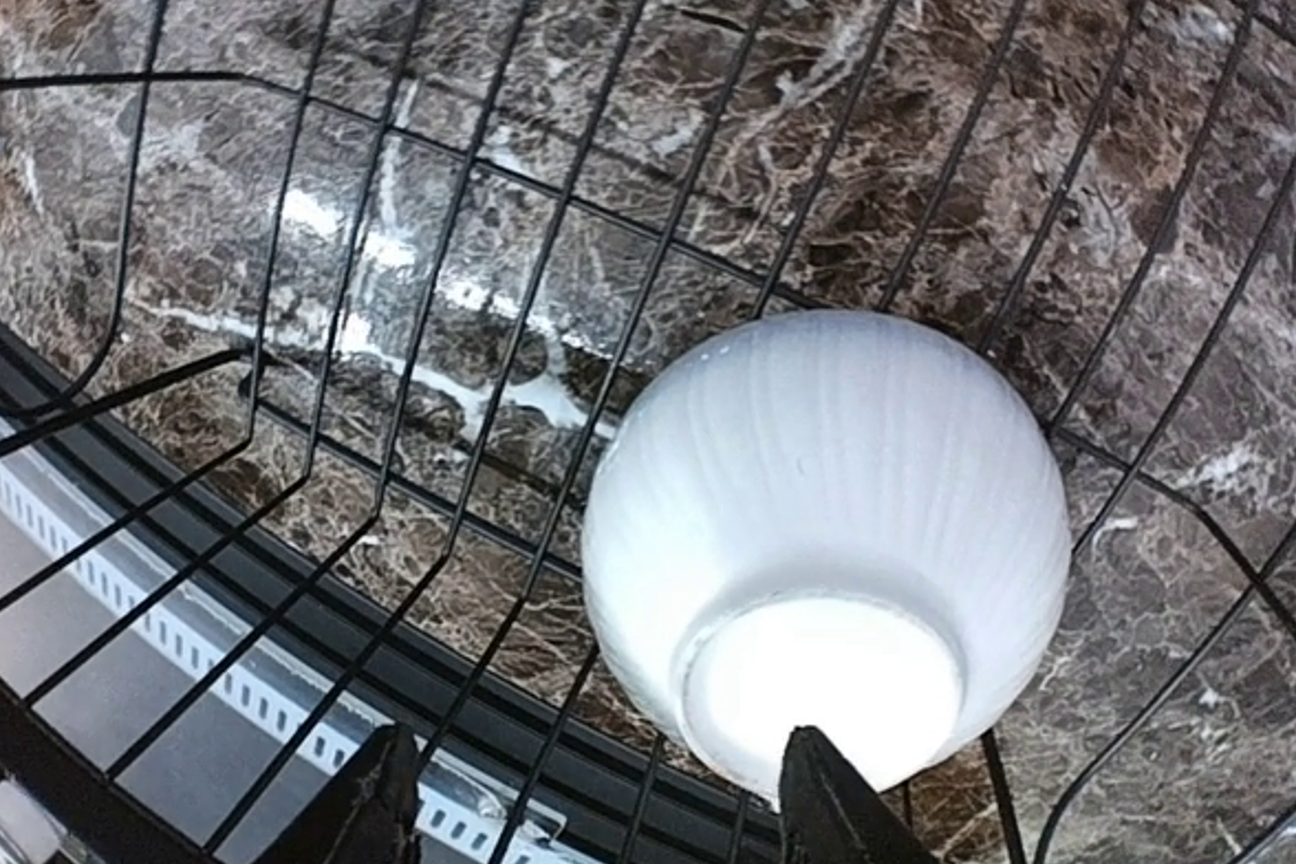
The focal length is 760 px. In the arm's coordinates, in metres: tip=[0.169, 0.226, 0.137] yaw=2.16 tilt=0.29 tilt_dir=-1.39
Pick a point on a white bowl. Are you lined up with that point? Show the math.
White bowl: at (825, 534)
Spot straight below the gripper: (662, 597)
Offset right in the picture ≈ 0.027 m
Offset up in the picture ≈ 0.015 m
Picture right, in the arm's axes = (cos(yaw), sin(yaw)) = (cos(2.16), sin(2.16)) = (-0.556, 0.831)
Picture up, in the arm's axes = (-sin(yaw), cos(yaw)) = (-0.831, -0.556)
Move = offset right × picture right + offset up × picture up = 0.027 × (-0.556, 0.831) + 0.015 × (-0.831, -0.556) = (-0.027, 0.014) m
New position = tip + move = (0.169, 0.226) + (-0.027, 0.014) = (0.142, 0.240) m
Length of the move = √((-0.027)² + 0.014²) = 0.030 m
Lined up (within 0.02 m)? 0.030 ≥ 0.02, so no
